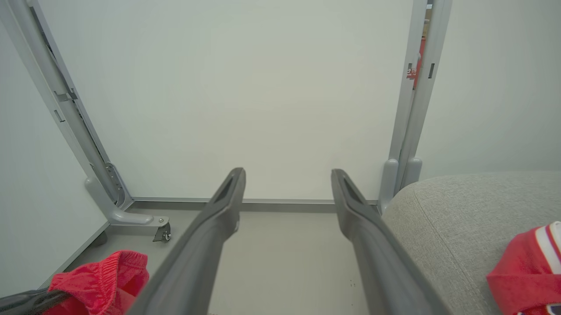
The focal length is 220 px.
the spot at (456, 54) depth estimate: 491 millimetres
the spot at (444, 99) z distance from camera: 543 millimetres
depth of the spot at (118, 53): 575 millimetres
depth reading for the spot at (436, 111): 562 millimetres
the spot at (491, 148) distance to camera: 588 millimetres
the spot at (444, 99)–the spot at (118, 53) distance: 879 millimetres
